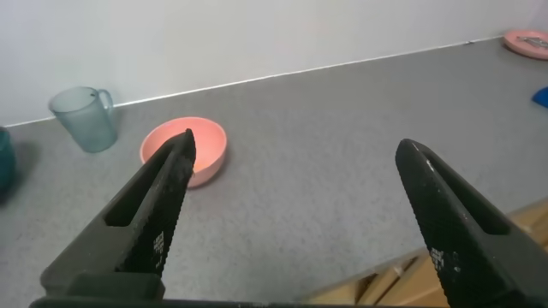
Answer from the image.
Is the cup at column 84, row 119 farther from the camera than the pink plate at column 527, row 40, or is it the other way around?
pink plate
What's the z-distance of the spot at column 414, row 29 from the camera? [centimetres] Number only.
84.0
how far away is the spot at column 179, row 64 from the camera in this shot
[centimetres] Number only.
67.6
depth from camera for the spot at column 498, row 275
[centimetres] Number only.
6.7
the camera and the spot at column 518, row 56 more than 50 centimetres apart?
Yes
